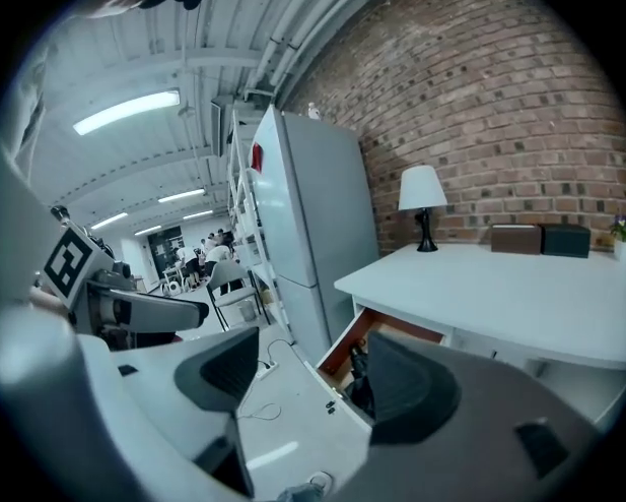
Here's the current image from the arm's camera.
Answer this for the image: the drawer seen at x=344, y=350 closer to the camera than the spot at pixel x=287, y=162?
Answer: Yes.
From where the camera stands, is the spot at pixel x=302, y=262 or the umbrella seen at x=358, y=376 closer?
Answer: umbrella seen at x=358, y=376
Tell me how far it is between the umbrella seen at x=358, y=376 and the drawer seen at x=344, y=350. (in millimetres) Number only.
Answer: 109
